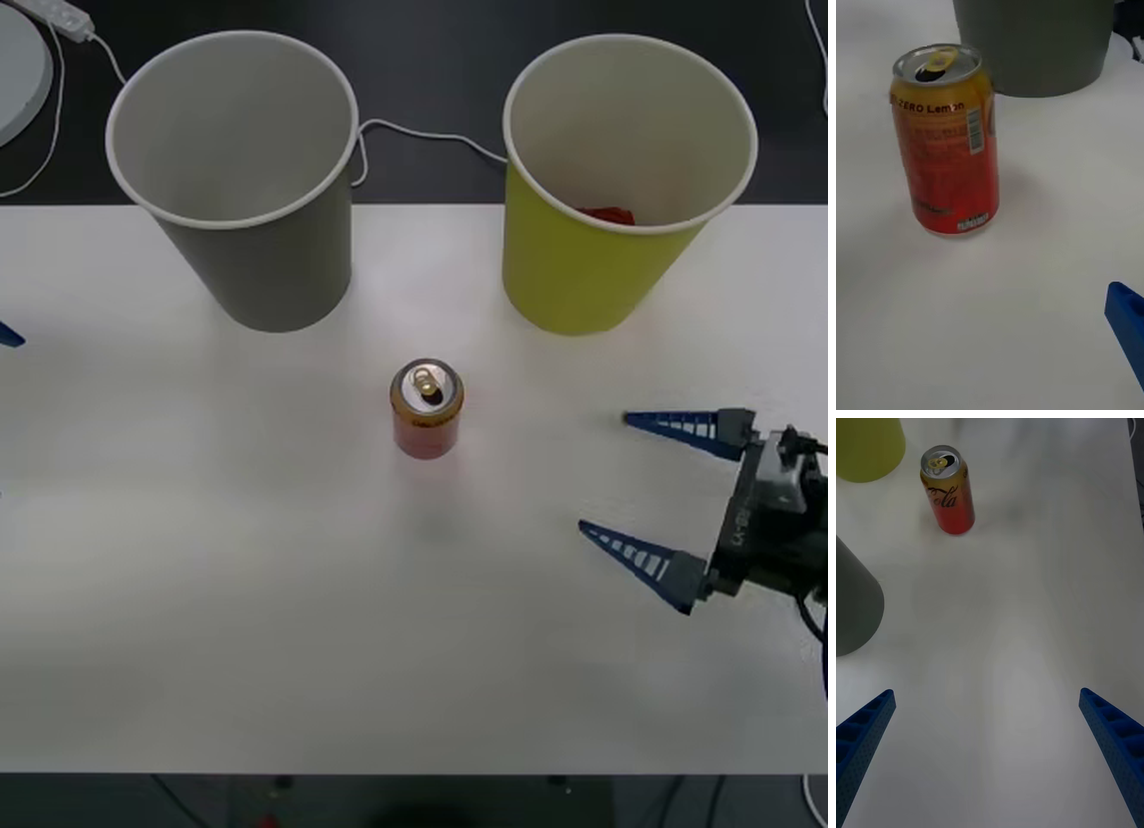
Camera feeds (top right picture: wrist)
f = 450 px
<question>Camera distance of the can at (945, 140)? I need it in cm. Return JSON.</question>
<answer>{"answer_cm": 26.2}</answer>
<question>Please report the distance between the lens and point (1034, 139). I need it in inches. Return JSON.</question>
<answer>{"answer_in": 16.3}</answer>
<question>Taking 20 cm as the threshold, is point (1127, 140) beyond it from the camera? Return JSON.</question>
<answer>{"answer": true}</answer>
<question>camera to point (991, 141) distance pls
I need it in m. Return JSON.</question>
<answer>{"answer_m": 0.286}</answer>
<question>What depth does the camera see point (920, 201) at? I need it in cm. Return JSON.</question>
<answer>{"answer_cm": 30.5}</answer>
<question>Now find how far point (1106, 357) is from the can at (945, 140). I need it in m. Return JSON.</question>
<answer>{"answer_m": 0.151}</answer>
